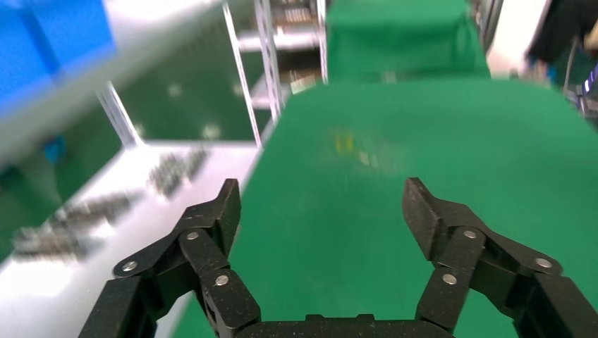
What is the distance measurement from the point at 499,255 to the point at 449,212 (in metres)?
0.03

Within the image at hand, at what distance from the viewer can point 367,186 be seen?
0.42 m

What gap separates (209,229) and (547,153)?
0.48m

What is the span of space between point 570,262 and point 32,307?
0.72 meters

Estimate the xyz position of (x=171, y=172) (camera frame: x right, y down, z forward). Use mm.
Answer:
(-269, -1, 644)

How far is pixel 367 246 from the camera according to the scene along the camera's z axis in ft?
1.17

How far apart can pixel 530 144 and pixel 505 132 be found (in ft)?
0.12

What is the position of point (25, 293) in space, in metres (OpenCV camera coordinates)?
(-0.442, 0.194, 0.490)

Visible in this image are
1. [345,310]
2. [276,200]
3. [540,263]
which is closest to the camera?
[540,263]

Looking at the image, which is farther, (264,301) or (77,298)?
(77,298)

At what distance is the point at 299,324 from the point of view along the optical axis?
0.07 metres

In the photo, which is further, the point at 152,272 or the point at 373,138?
the point at 373,138

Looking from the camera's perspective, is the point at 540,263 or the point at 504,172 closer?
the point at 540,263

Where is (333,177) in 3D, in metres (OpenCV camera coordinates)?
(0.049, 0.006, 0.441)

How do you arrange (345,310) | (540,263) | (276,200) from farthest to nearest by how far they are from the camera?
(276,200) → (345,310) → (540,263)

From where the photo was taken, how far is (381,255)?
0.35 meters

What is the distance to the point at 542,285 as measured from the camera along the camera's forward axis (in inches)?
3.48

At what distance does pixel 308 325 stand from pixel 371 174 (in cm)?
37.6

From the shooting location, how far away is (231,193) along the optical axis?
144 millimetres

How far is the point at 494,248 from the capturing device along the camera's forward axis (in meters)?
0.11

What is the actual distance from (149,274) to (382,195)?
34.6 centimetres

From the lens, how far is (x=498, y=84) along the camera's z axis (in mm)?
539

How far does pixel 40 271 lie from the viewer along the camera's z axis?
515 millimetres
